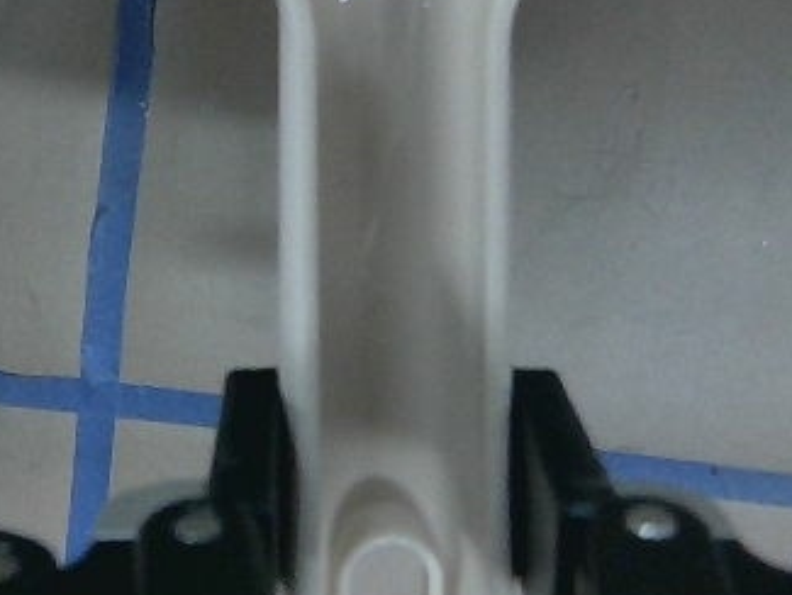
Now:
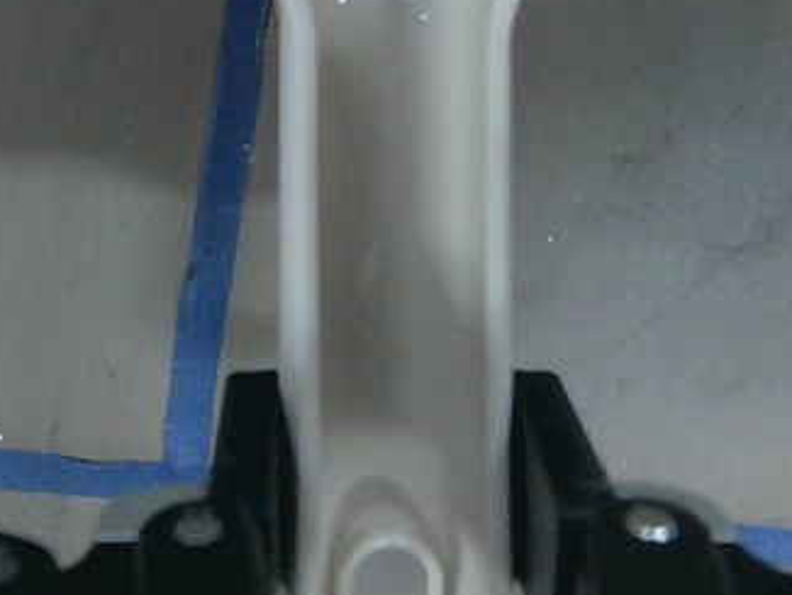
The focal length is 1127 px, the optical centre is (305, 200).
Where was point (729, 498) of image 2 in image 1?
hidden
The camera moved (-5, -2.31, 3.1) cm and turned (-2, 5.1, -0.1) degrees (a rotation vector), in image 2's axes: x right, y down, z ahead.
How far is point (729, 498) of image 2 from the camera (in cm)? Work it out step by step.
Match in image 1: hidden, so can't triangulate
Estimated depth ≈ 26.5 cm
